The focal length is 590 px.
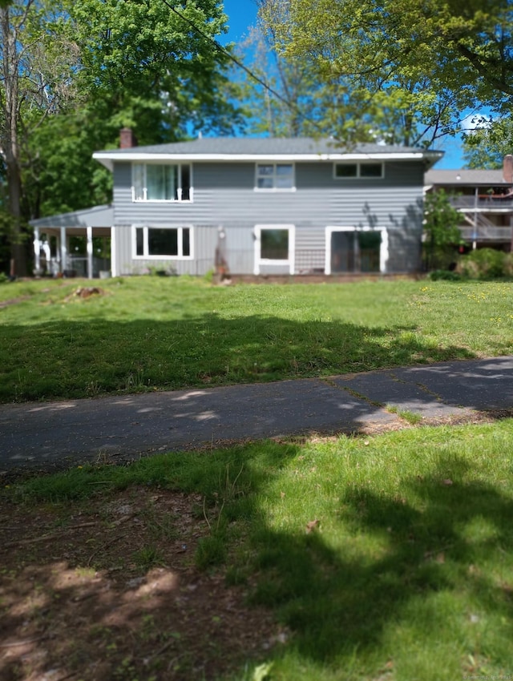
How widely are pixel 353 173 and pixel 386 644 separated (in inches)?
930

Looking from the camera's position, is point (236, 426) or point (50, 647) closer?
point (50, 647)

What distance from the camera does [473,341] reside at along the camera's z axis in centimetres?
984

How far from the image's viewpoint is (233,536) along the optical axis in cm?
381

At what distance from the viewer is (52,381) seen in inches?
319

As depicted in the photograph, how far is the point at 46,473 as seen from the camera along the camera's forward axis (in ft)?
16.6

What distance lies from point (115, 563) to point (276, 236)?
21.9 meters

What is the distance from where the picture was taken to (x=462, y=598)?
2980mm

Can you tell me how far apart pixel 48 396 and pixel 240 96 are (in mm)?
29258

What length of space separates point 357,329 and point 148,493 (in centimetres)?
673

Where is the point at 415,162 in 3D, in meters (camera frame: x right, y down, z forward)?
(6.42, -7.20, 23.89)

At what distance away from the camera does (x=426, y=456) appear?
15.4 ft

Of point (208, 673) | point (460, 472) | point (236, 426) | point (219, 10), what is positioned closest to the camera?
point (208, 673)

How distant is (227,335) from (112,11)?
5159 millimetres

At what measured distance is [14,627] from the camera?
313 centimetres

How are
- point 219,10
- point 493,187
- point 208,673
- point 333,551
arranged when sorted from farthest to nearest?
point 493,187, point 219,10, point 333,551, point 208,673

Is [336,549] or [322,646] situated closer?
[322,646]

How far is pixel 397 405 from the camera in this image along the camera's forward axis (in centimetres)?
666

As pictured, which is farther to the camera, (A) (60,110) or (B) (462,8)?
(A) (60,110)

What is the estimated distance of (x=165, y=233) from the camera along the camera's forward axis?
24.5 metres

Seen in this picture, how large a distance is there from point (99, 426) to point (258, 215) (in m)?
19.4

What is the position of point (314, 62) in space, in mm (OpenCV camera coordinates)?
(710, -3394, 7230)

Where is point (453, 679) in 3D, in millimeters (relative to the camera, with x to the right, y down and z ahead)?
(848, 1463, 2551)
